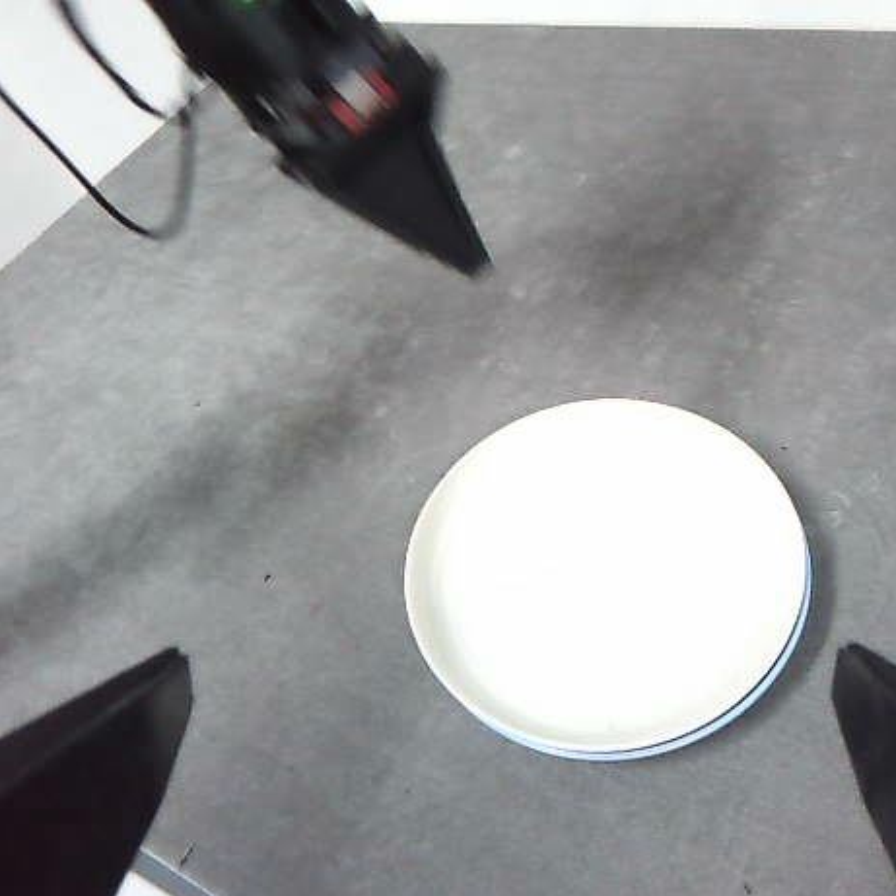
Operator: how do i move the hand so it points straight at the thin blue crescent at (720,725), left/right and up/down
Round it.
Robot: right by 0.09 m / down by 0.18 m
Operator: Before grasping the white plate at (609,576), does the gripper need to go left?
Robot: no
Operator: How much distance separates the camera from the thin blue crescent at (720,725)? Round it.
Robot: 0.39 m
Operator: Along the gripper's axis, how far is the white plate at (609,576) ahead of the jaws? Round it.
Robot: 0.31 m
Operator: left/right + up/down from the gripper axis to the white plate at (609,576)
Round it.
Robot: right by 0.05 m / down by 0.15 m
